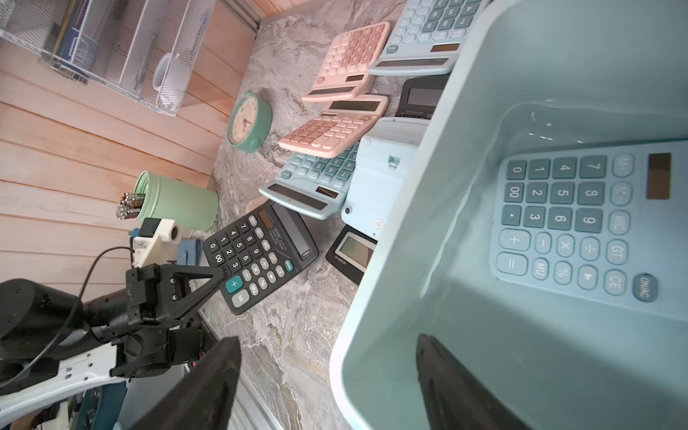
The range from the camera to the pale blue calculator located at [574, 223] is 20 centimetres.
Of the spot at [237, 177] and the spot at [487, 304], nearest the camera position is the spot at [487, 304].
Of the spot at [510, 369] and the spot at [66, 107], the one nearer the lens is the spot at [510, 369].
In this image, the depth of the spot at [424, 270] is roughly 23 centimetres.
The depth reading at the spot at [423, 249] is 21 centimetres.
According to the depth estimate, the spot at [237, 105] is 60 centimetres from the camera.
